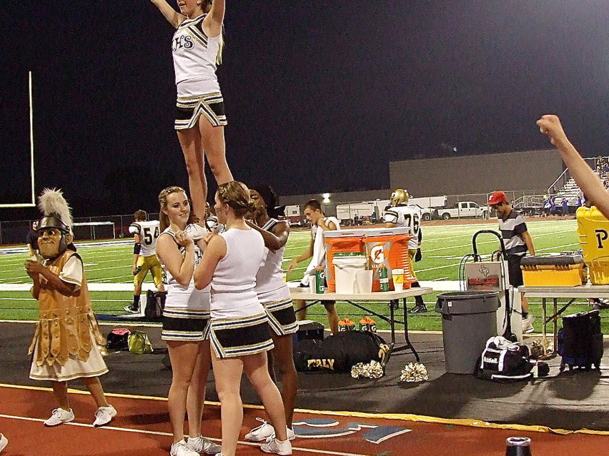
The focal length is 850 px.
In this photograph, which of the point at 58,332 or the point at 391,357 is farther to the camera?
the point at 391,357

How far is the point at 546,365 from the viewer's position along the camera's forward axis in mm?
8666

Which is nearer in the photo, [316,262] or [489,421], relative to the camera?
[489,421]

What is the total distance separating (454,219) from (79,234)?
26938mm

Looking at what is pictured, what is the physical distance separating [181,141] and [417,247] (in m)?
8.11

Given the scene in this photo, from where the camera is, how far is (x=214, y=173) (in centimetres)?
602

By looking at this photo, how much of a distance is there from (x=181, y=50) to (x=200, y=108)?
1.42ft

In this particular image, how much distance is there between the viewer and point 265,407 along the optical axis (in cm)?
568

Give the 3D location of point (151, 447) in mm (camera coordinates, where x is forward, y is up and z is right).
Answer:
(6409, -1662, -1156)

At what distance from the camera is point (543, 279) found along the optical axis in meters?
8.22

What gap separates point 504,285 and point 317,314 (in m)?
6.31

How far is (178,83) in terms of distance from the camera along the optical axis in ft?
20.2

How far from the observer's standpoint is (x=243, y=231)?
5387mm

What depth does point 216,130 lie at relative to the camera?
6.01 metres

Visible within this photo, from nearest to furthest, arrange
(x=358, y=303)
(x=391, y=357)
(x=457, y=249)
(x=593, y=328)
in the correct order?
(x=593, y=328)
(x=391, y=357)
(x=358, y=303)
(x=457, y=249)

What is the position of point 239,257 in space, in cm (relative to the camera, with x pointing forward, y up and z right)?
(532, -18, -41)

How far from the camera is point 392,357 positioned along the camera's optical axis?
10084 millimetres

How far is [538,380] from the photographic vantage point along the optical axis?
8.33m

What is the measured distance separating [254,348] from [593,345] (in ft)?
15.1

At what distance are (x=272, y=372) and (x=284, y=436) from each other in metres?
1.94

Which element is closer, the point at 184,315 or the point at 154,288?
the point at 184,315

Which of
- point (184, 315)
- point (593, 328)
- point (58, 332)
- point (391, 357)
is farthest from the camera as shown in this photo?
point (391, 357)

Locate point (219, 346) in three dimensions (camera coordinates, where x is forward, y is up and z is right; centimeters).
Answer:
(540, -76, -54)
